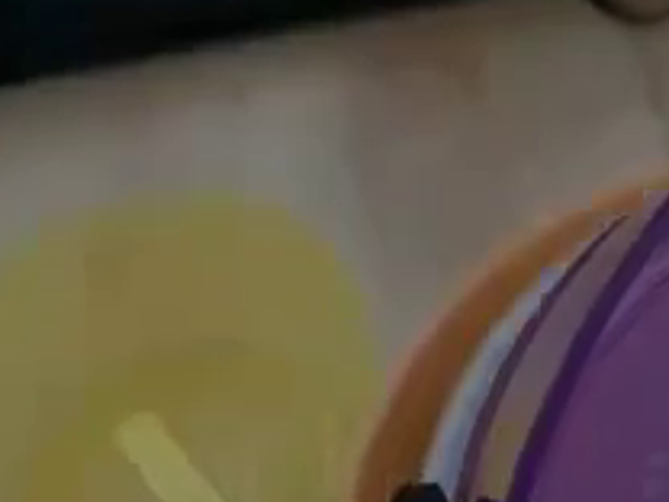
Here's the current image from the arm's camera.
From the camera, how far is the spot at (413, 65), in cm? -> 36.4 centimeters
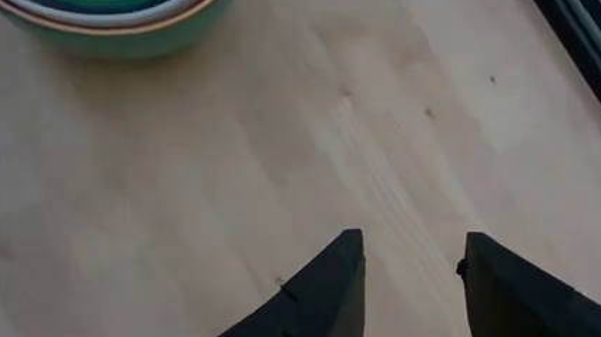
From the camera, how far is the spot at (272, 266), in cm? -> 32.7 centimeters
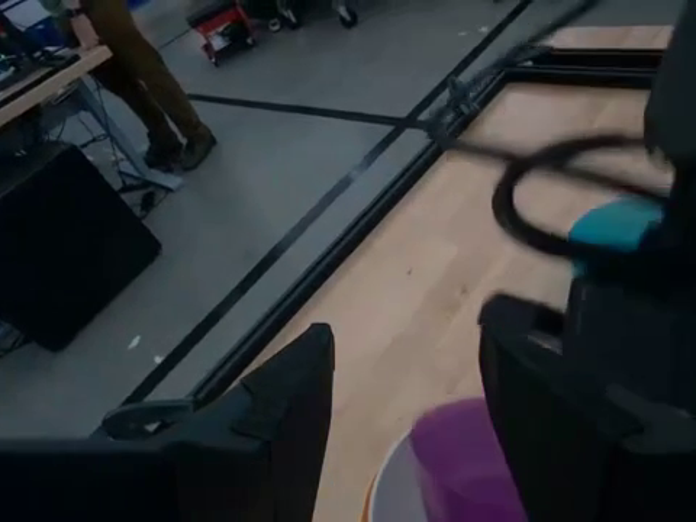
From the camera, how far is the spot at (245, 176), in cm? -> 232.8 centimeters
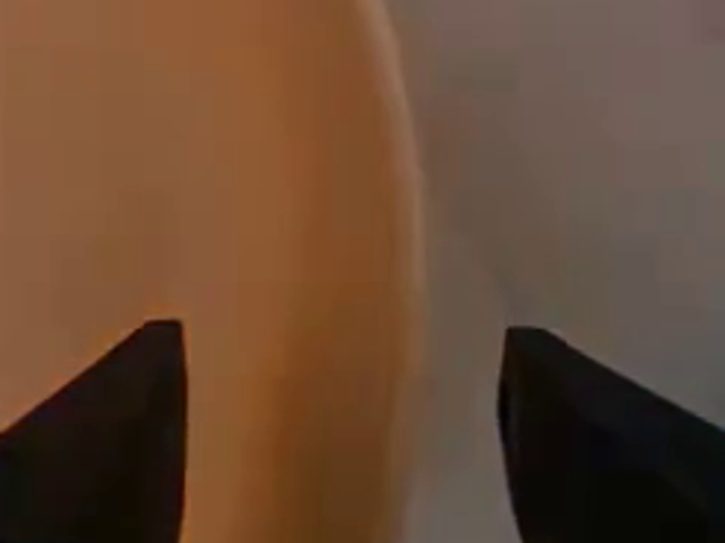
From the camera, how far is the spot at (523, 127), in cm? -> 15.0 centimeters
